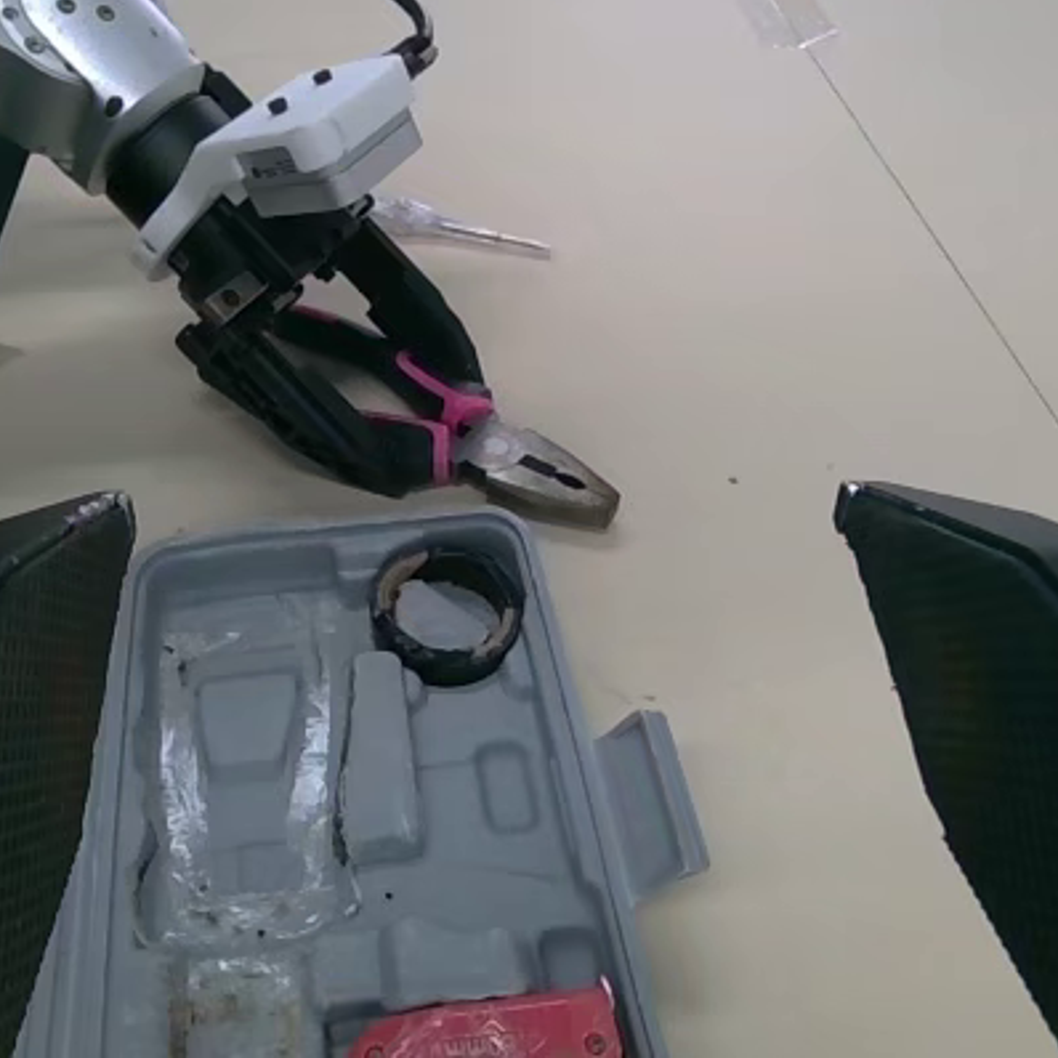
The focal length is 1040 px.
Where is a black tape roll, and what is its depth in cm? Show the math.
Position in the image: (461, 567)
Edge pixels: (386, 561), (503, 657)
Size in pixels = sqrt((503 - 386)**2 + (657 - 561)**2) = 151 px
Physical size ~ 4.5 cm
Depth = focal length * physical size / size in pixels = 1040 * 4.5 / 151 = 31.0 cm
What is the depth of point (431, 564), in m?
0.312
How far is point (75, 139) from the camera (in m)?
0.325
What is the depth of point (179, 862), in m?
0.254
